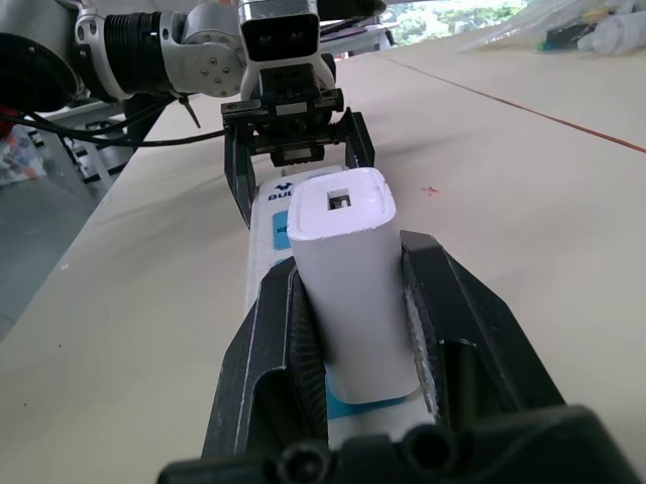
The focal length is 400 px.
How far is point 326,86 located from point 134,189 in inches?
9.06

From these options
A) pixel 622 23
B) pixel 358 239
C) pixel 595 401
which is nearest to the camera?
pixel 358 239

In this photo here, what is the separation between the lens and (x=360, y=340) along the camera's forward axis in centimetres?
8.3

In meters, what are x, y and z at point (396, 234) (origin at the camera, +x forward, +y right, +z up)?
(0.080, 0.016, 0.001)

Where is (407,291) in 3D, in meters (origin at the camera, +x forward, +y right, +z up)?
(0.080, 0.018, -0.010)

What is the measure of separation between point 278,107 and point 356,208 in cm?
17.4

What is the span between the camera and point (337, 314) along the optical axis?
8.1 centimetres

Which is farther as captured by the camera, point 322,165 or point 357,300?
point 322,165

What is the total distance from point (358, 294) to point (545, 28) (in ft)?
1.928

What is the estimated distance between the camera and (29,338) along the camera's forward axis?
219mm

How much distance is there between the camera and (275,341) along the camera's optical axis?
0.218 feet

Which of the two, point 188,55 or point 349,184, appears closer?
point 349,184

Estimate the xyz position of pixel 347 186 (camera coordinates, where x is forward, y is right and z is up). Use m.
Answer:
(0.092, 0.007, 0.013)

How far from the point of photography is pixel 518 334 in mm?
63

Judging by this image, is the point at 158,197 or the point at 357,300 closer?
the point at 357,300

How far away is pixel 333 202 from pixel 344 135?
179mm

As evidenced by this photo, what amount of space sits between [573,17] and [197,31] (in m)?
0.479

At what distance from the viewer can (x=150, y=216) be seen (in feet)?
1.061

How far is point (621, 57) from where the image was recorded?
0.423 meters

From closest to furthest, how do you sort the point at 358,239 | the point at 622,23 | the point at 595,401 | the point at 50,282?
1. the point at 358,239
2. the point at 595,401
3. the point at 50,282
4. the point at 622,23

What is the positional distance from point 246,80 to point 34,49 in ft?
0.475

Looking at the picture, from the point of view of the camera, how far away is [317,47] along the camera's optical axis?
0.227 meters

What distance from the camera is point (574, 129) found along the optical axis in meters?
0.299
